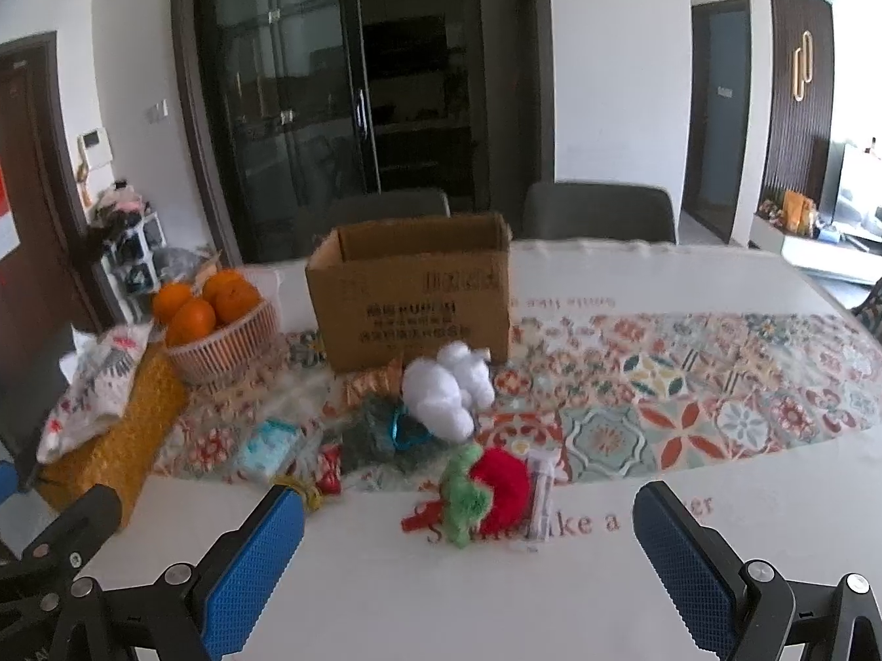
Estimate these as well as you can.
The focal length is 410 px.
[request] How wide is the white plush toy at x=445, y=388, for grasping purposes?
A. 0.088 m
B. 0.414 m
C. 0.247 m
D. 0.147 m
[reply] A. 0.088 m
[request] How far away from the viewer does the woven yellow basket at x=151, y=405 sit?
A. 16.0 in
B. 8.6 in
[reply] A. 16.0 in
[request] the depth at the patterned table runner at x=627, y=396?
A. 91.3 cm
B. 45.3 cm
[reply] B. 45.3 cm
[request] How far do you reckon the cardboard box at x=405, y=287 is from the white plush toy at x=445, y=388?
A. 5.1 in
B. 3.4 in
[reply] A. 5.1 in
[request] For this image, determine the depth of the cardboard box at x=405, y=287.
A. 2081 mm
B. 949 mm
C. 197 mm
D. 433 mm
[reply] D. 433 mm
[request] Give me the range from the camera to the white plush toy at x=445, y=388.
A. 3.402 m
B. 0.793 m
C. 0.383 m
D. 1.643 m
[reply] C. 0.383 m
